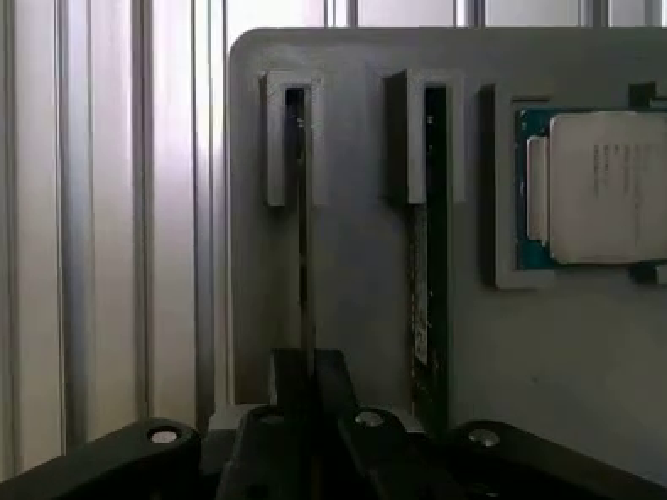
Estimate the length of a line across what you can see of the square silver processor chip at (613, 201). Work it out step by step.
Real span: about 4.1 cm
Endpoints: (613, 112), (613, 262)
Span in the image = 262 - 112 = 150 px
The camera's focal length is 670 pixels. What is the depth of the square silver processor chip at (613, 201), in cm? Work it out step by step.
Distance from the camera = focal length * real span / span in the image = 670 * 4.1 / 150 = 18.3 cm
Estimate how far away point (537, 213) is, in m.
0.18
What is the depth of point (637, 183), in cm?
17.9
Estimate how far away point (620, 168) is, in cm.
17.9
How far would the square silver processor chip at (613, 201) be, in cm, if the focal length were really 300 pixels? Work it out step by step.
Distance from the camera = focal length * real span / span in the image = 300 * 4.1 / 150 = 8.2 cm
